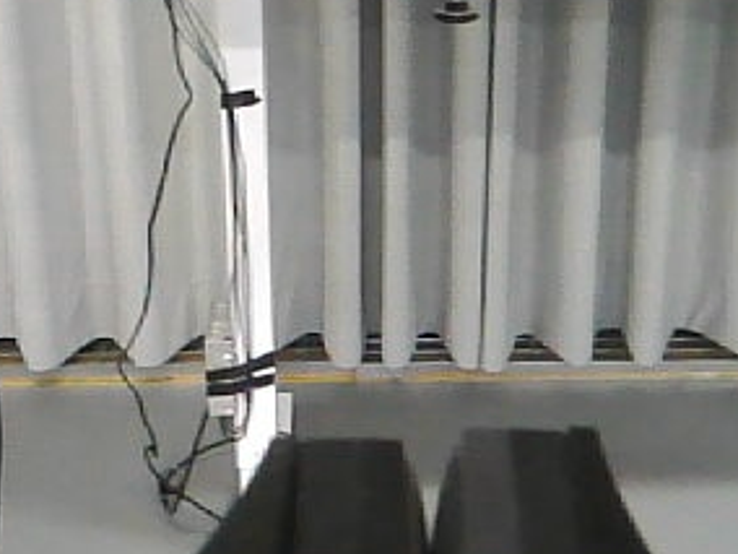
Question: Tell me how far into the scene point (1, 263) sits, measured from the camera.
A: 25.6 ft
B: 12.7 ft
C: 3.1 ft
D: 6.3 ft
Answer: D

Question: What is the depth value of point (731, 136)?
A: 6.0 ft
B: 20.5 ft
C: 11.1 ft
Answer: A

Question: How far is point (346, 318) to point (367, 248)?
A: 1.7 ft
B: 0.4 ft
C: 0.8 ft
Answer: B

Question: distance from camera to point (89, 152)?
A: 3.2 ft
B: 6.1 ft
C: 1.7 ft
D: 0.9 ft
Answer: B

